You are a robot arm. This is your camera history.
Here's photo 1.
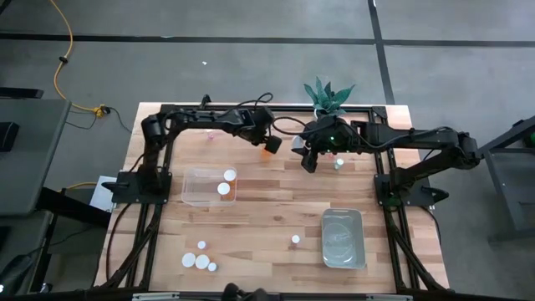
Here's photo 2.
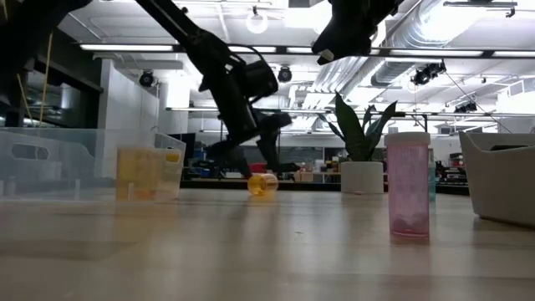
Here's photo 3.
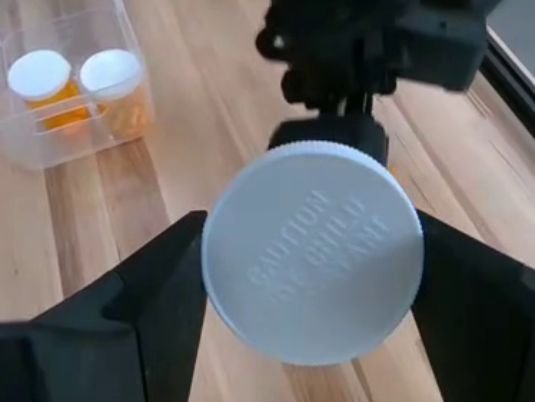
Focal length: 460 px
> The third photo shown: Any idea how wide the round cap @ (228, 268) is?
~4.4 cm
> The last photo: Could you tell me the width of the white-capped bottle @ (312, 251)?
~4.5 cm
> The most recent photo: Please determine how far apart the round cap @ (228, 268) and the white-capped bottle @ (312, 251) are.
~1.7 cm
